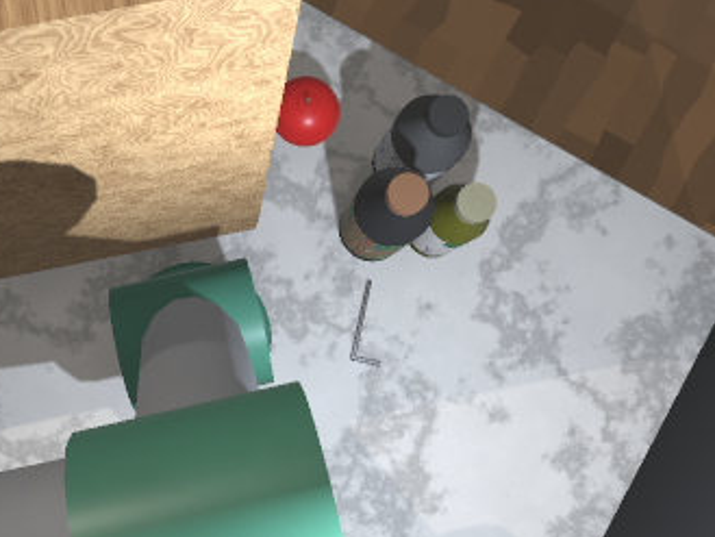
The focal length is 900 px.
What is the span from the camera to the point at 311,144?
31.63 inches

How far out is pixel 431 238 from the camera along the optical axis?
763 mm

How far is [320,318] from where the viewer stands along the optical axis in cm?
81.9

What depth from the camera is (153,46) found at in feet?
1.031

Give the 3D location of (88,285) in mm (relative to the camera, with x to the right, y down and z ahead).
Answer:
(-244, 16, 792)

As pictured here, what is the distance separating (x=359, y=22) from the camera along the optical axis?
1554mm

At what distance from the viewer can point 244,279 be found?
2.193ft

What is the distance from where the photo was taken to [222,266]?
68.5 cm

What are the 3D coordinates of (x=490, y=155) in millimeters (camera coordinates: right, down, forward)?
(122, -106, 858)

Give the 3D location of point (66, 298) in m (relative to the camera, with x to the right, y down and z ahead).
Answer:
(-0.263, 0.028, 0.788)

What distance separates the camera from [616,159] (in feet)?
5.219

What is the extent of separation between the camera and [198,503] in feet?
1.201
